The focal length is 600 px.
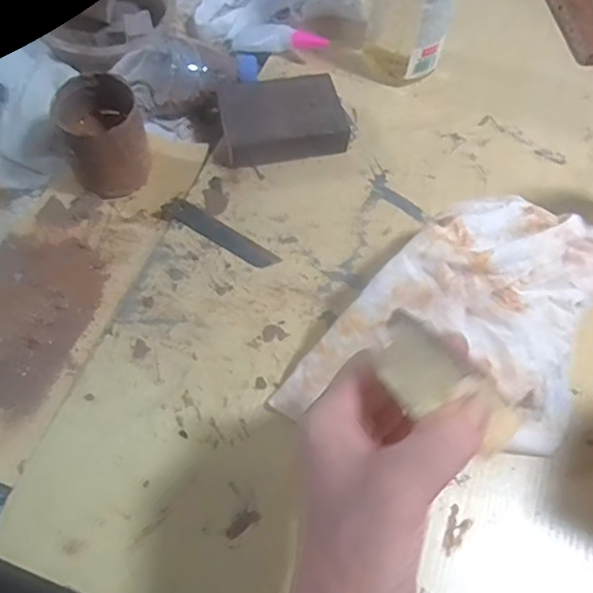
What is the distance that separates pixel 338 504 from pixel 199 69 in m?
0.40

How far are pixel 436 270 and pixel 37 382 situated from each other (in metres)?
0.28

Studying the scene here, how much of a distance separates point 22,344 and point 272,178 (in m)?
0.23

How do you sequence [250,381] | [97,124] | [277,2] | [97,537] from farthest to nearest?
[277,2]
[97,124]
[250,381]
[97,537]

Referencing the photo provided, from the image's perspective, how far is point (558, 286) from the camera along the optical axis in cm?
38.7

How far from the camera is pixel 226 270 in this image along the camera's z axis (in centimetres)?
44.2

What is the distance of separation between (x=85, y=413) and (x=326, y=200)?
0.782 ft

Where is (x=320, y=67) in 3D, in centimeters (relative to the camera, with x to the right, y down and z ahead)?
(2.3, -21.2, 55.4)

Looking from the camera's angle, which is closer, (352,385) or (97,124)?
(352,385)

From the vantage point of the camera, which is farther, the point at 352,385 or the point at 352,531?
the point at 352,385

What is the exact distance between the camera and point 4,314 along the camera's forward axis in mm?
425

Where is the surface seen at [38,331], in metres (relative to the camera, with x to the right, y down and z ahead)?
(-0.180, 0.024, 0.418)

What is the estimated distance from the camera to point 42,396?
15.71 inches

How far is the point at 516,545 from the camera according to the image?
36.5 centimetres

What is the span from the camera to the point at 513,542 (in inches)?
14.40

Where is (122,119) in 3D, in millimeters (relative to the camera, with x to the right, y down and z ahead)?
(-130, -133, 447)

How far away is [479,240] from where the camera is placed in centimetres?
40.3

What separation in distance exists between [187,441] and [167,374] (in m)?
0.05

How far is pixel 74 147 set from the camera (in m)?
0.44

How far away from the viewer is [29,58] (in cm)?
53.2

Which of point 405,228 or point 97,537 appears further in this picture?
point 405,228

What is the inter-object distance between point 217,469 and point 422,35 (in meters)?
0.39

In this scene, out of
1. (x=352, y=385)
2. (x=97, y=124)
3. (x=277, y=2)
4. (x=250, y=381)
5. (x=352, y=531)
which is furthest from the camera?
(x=277, y=2)
